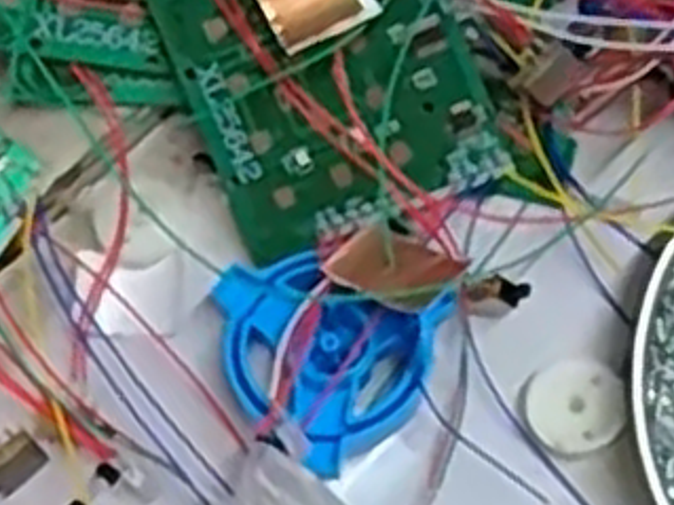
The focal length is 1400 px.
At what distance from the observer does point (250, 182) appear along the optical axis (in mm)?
340

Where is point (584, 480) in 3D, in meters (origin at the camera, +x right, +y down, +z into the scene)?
(0.058, 0.054, 0.329)

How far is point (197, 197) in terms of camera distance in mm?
358

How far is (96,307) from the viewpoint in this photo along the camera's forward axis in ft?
1.126

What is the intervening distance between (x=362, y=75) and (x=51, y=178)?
80mm

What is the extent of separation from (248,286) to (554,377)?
0.077 m

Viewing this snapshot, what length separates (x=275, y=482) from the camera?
30.2 centimetres

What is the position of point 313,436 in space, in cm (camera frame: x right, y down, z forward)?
(-0.5, 4.2, 31.9)

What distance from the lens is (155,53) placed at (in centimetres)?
34.3

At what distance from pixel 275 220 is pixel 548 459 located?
87 millimetres

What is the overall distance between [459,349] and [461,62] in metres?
0.069

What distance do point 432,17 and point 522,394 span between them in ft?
0.304

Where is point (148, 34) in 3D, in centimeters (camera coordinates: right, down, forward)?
(-4.6, -5.3, 33.9)

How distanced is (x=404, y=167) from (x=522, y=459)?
7.4 cm

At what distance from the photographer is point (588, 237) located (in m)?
0.343

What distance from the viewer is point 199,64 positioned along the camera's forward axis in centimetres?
33.5

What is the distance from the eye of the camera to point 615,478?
0.327 metres

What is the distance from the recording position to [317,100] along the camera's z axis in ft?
1.089
